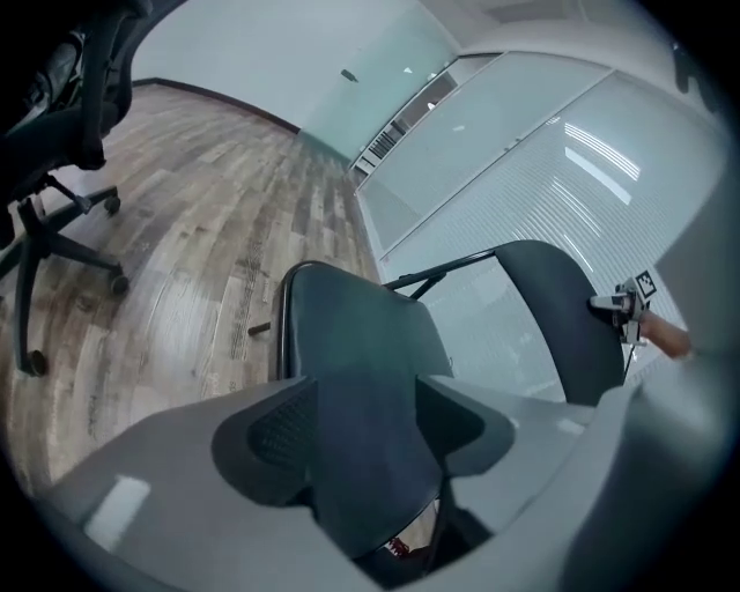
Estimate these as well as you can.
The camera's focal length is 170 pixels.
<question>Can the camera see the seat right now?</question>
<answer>Yes</answer>
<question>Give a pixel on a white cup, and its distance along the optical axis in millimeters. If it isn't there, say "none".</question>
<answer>none</answer>
